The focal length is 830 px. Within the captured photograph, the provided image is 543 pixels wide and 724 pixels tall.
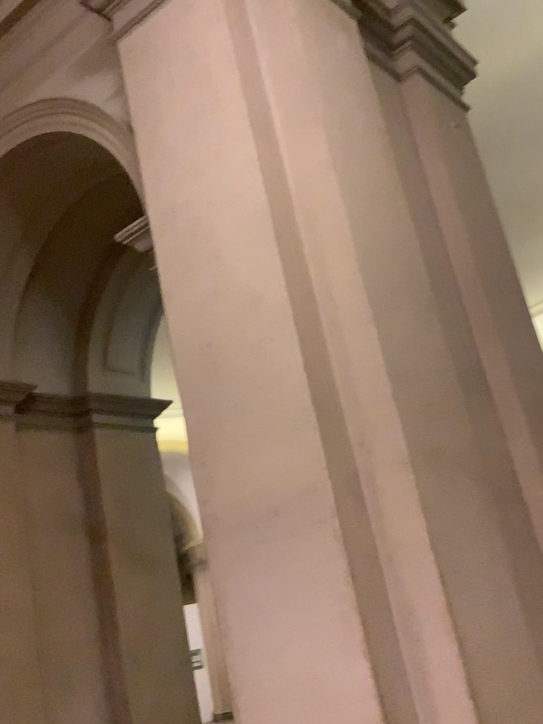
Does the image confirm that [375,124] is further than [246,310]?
Yes

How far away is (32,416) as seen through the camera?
4822 mm

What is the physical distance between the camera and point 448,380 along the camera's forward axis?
2.92 meters

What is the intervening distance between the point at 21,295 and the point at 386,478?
9.95 feet

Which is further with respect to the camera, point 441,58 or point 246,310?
point 441,58

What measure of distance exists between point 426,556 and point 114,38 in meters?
2.48

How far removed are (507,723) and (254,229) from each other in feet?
5.53

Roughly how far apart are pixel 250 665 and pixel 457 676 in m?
0.62

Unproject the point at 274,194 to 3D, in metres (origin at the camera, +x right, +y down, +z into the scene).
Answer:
(0.01, -0.57, 2.81)

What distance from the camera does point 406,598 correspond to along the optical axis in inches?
94.9

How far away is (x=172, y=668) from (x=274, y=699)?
2617 millimetres

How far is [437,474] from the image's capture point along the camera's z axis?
8.48ft

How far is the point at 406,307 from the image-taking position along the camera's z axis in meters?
2.82

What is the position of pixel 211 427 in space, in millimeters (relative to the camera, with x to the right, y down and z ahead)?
(-197, 217, 2764)

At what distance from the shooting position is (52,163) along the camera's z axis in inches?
167

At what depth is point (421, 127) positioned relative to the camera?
3.83m

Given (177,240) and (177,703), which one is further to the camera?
(177,703)

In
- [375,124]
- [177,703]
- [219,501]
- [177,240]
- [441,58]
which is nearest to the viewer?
[219,501]

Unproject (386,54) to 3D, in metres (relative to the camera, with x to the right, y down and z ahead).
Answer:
(0.54, -1.43, 3.81)

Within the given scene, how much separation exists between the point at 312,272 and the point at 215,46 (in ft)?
3.06

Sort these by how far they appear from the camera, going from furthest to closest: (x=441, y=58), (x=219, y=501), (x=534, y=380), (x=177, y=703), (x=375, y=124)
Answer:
(x=177, y=703), (x=441, y=58), (x=534, y=380), (x=375, y=124), (x=219, y=501)

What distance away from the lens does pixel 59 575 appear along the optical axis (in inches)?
183

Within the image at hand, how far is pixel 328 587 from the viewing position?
2398mm
